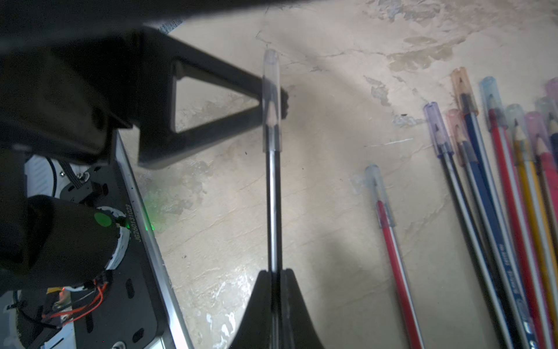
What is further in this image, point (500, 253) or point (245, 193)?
point (245, 193)

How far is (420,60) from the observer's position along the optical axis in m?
0.198

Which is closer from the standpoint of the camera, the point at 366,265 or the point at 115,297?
the point at 366,265

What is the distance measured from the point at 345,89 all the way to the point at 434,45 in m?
0.098

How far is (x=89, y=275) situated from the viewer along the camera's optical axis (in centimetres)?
16.5

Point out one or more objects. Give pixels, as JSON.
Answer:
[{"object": "black pencil", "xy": [273, 205]}, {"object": "clear protective cover", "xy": [272, 99]}]

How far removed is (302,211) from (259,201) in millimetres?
40

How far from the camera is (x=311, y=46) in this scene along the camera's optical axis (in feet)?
0.792

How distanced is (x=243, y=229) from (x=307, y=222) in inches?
2.25

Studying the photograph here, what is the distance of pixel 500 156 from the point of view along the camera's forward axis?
14.6 cm

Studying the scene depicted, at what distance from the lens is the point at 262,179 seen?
0.617 ft

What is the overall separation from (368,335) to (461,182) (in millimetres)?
124

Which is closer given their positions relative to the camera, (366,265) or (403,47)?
(366,265)

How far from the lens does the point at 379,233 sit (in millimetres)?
149

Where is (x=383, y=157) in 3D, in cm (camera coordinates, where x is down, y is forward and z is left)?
(-1.3, 17.0, -9.3)

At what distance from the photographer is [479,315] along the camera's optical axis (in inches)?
4.72

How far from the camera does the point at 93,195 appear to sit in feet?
0.701

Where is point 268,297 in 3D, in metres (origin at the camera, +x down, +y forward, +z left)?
(0.045, 0.076, 0.003)
